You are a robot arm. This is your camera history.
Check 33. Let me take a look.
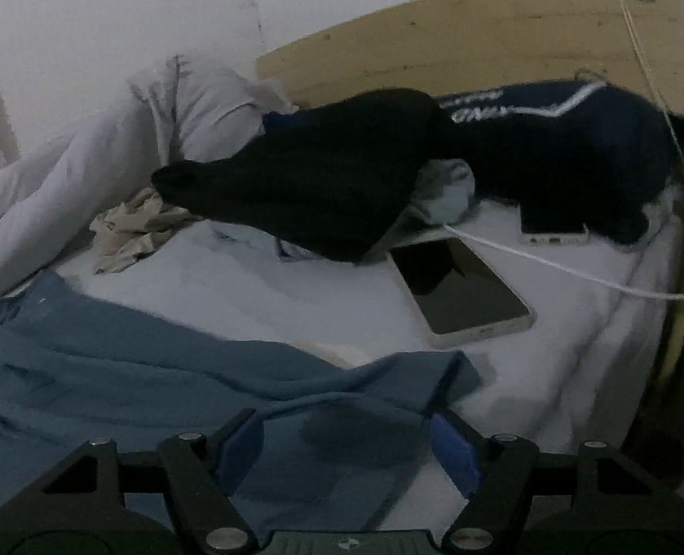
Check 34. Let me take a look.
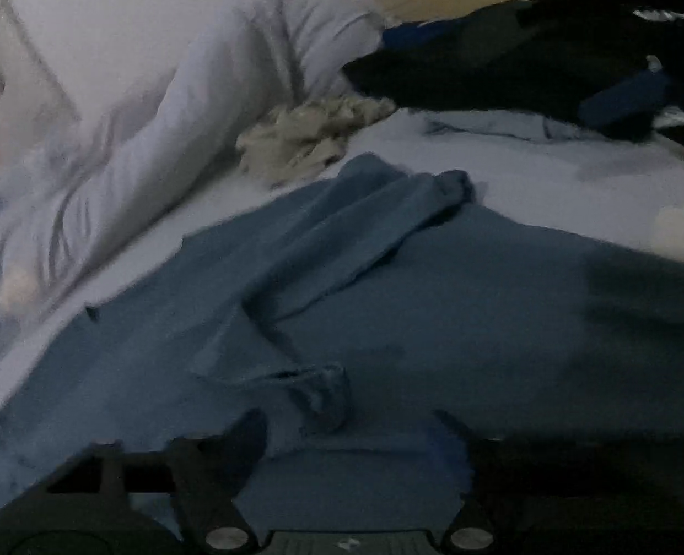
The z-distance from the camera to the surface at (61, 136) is 68.4 cm.
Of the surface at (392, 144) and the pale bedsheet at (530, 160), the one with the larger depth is the surface at (392, 144).
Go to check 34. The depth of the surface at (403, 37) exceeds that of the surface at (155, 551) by 80.4 cm.
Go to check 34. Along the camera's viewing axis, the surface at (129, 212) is 57.1 cm out.
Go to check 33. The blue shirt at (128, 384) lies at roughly 24.7 cm from the camera.
